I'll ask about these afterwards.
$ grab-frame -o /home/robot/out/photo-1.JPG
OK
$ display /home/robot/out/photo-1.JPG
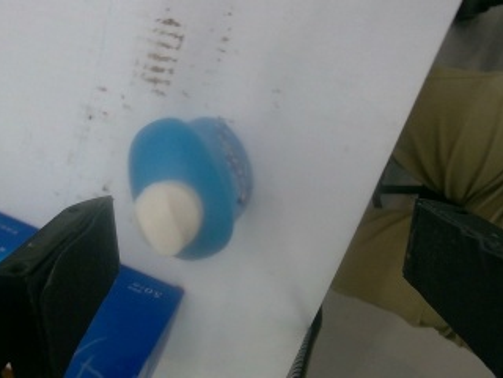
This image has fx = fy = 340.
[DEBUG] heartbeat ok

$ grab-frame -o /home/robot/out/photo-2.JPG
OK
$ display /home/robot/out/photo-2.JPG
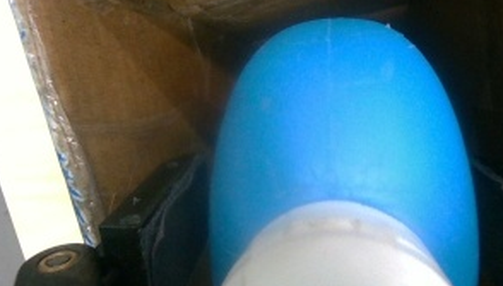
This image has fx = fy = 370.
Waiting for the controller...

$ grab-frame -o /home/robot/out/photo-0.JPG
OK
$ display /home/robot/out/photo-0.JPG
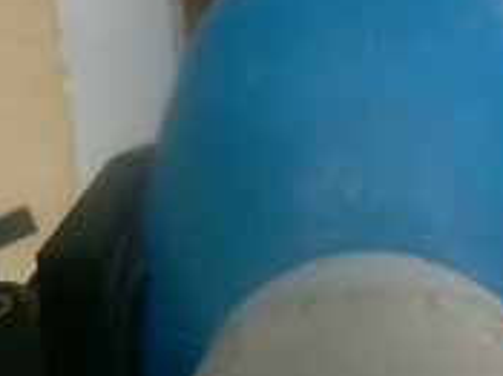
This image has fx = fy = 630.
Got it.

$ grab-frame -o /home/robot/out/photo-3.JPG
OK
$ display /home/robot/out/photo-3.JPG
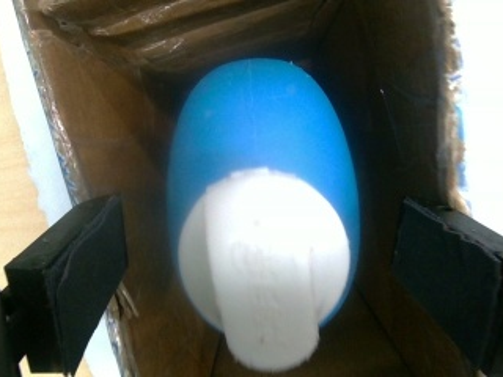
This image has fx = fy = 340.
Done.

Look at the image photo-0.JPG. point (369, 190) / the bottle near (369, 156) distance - 0.4 cm
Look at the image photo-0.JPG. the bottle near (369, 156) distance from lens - 7.3 cm
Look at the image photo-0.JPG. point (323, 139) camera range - 7.4 cm
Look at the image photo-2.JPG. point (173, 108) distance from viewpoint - 11.7 cm
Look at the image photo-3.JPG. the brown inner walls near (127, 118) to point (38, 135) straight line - 18.3 cm
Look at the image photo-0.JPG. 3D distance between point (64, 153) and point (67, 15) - 9.6 cm
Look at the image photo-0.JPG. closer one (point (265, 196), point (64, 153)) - point (265, 196)
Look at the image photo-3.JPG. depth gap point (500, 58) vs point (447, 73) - 15.9 cm
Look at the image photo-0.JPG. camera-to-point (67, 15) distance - 42.2 cm
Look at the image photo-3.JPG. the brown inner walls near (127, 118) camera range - 13.2 cm
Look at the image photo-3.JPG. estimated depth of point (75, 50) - 10.4 cm
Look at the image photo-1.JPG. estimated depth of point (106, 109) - 34.1 cm
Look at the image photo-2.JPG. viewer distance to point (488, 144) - 9.1 cm
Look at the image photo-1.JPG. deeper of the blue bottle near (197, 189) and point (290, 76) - point (290, 76)
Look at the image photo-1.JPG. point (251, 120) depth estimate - 33.5 cm
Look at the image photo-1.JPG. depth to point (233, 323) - 37.6 cm
